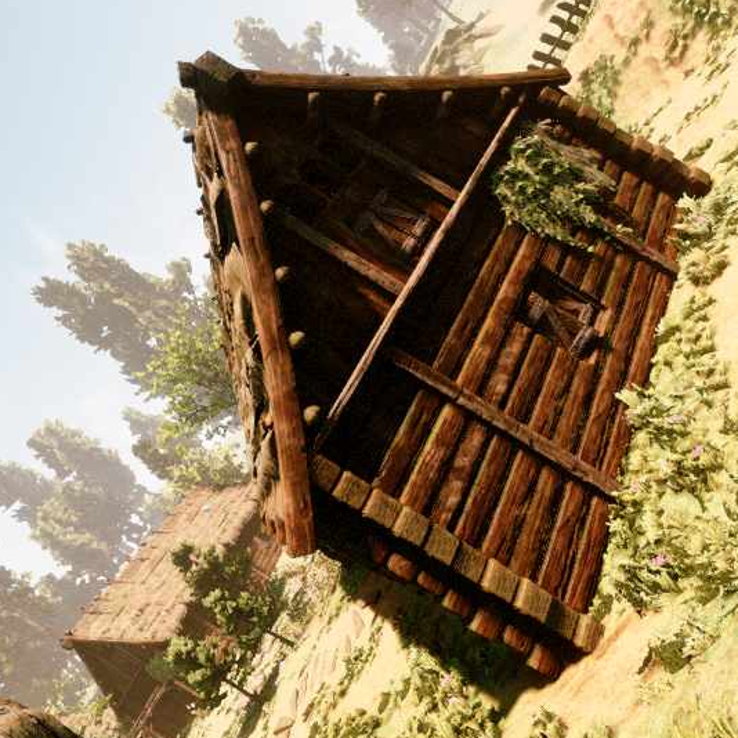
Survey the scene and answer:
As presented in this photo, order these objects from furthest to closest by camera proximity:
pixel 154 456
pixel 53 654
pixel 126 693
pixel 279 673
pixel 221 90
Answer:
pixel 53 654
pixel 154 456
pixel 126 693
pixel 279 673
pixel 221 90

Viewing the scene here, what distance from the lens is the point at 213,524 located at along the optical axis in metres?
29.2

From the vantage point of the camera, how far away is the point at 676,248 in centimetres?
761

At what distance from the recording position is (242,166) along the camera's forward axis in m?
5.78

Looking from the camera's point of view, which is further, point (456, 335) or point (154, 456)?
point (154, 456)

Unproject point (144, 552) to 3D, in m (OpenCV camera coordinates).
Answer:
(-14.36, 11.57, 28.16)

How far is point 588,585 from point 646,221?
19.5 ft

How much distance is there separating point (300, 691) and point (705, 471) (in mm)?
11873

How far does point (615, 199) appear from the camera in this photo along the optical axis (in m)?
7.66

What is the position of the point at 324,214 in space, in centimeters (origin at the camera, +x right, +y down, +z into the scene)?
(-68, -232, 647)

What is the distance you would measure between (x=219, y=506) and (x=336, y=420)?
29.3 metres

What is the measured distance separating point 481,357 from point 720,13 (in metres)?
12.7

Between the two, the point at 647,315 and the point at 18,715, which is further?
the point at 647,315

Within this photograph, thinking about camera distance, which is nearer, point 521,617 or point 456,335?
point 521,617

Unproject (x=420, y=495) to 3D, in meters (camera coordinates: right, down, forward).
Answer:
(0.59, 1.44, 5.20)

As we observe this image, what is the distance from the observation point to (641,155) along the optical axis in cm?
780

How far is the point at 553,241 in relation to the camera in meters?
6.99

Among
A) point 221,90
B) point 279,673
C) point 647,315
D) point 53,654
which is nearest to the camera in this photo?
point 221,90

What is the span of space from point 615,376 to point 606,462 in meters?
1.27

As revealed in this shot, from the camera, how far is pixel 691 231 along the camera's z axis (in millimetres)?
7238

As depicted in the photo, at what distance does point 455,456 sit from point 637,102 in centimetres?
1455

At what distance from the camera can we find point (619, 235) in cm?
722

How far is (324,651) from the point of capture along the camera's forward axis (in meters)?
12.6
